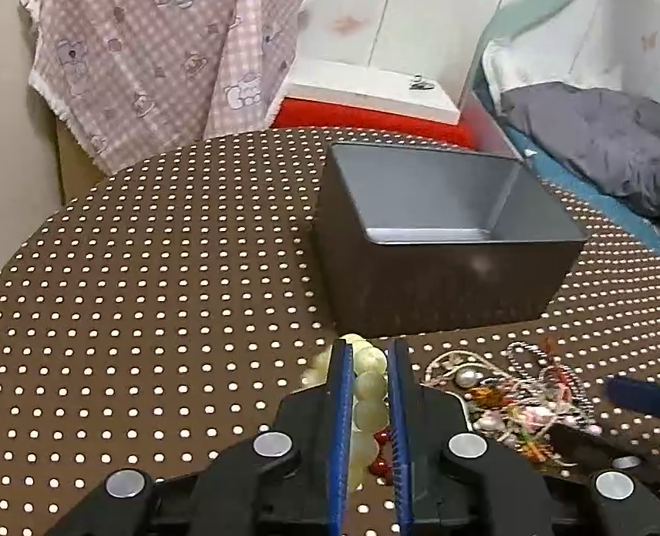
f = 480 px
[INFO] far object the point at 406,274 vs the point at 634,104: point at 634,104
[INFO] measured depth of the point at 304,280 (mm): 277
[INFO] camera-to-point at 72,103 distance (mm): 871
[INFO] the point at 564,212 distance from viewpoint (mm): 262
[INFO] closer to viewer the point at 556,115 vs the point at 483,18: point at 556,115
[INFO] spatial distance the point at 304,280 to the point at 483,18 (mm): 1552
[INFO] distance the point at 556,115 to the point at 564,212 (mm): 1176
